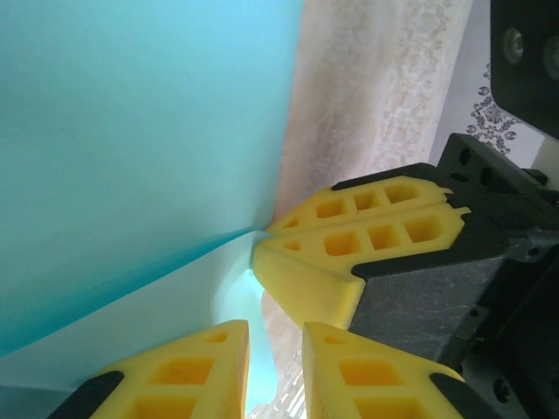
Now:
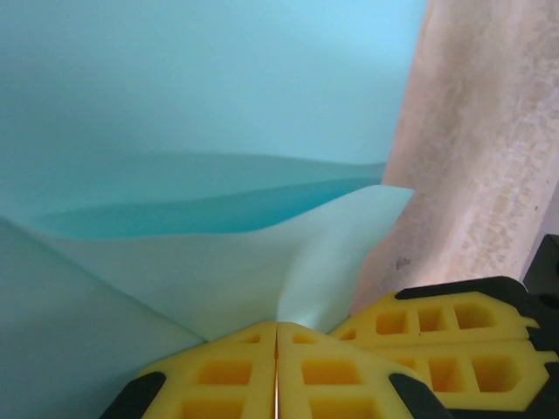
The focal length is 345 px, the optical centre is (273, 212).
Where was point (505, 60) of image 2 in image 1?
[370, 79]
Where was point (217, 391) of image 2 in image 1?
on the gripper
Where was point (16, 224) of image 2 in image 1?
out of view
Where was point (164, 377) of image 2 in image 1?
on the gripper
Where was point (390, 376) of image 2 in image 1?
on the gripper
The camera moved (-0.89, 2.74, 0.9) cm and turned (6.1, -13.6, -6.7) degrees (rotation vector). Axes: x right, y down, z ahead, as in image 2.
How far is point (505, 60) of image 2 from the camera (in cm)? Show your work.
Same point in image 1: (370, 79)
Lens distortion: small
Corrected for the turn = (370, 79) rotated by (-6.1, 13.6, 6.7) degrees = (476, 126)
Disparity in y = 126 - 60 = 66 px
Pixels from centre = 126 - 212 = -86 px
Depth = (focal length * move down - pixels from centre * move ahead) / disparity = (345 * 2.74 - (-86) * 0.9) / 66 = (945.3 - (-77.4)) / 66 = 1022.7 / 66 = 15.5 cm
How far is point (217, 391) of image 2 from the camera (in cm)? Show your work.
Same point in image 1: it moves with the camera, so can't triangulate
Depth: about 5.9 cm
